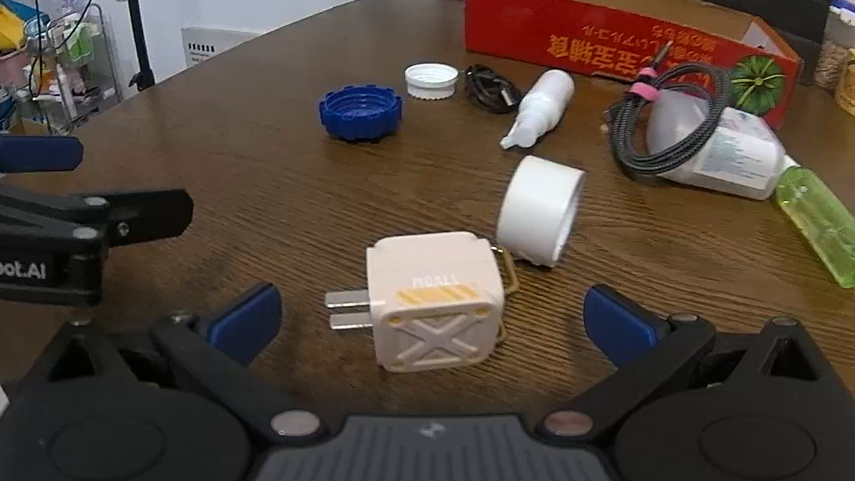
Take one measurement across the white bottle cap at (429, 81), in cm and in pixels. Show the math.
Actual size ≈ 3.9 cm
Edge pixels: (405, 81), (456, 81)
Size in the image = 456 − 405 = 51 px
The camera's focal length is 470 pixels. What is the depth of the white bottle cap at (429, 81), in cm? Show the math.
Depth = focal length × actual size / size in the image = 470 × 3.9 / 51 = 35.9 cm
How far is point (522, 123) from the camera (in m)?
0.286
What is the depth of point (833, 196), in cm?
20.6
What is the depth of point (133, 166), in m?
0.272
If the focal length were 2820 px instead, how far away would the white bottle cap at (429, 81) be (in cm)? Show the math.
Depth = focal length × actual size / size in the image = 2820 × 3.9 / 51 = 215.6 cm
